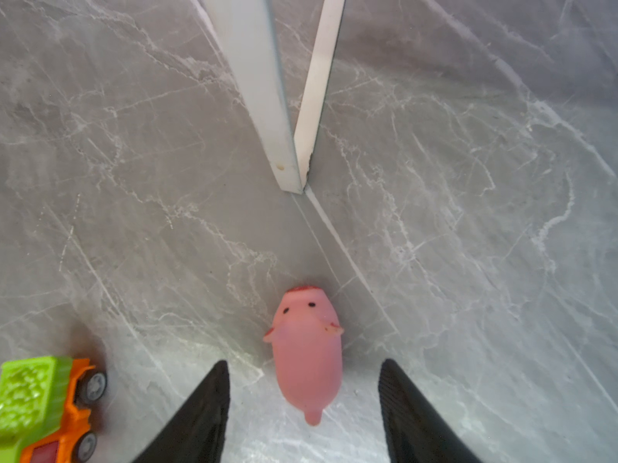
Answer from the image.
Work out how far pixel (548,238) is from the shelf leg seen at (265,100). About 15.2 centimeters
Work out how far pixel (55,98) is from pixel (67,277). About 10.2 centimeters
Work out how far pixel (299,21) is from pixel (42,316). About 21.0 centimeters
Work out how far pixel (451,97) is from pixel (608,210). About 9.4 centimeters
How far into the scene is the shelf leg seen at (265,100), counting from the camera? About 6.2 centimeters
Does pixel (42,316) sit beyond the 30 centimeters mark from the camera? True or false? False
Could you estimate how far pixel (451,97) is from the camera? About 14.3 centimeters
